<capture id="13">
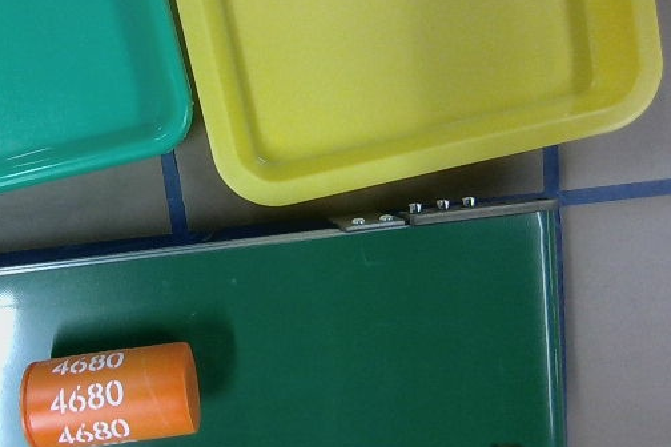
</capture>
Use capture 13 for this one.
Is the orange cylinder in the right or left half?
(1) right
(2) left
2
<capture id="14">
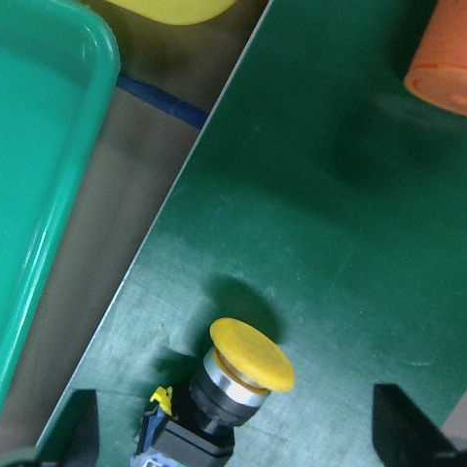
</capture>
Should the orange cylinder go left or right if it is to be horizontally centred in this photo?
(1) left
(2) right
1
